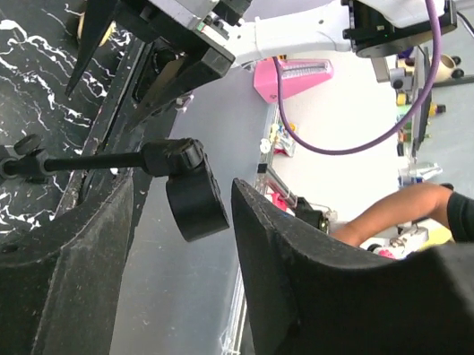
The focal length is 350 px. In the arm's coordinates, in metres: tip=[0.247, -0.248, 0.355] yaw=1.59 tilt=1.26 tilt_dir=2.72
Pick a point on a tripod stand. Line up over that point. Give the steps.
Tripod stand: at (176, 160)
Going straight down, the gripper lands at: (172, 185)
Offset right in the picture: about 0.009 m
Offset up in the picture: about 0.013 m
Picture right, in the arm's axes = (cos(yaw), sin(yaw)) = (cos(1.59), sin(1.59)) = (-0.019, 1.000)
Picture up, in the arm's axes = (-sin(yaw), cos(yaw)) = (-1.000, -0.019)
Move = offset right * picture right + offset up * picture up = 0.009 * (-0.019, 1.000) + 0.013 * (-1.000, -0.019) = (-0.013, 0.009) m
Goal = tip + move = (0.247, -0.248) + (-0.013, 0.009) = (0.234, -0.239) m
Length of the move = sqrt((-0.013)^2 + 0.009^2) = 0.016 m
Lined up before the move (within 0.02 m)? 0.016 < 0.02, so yes
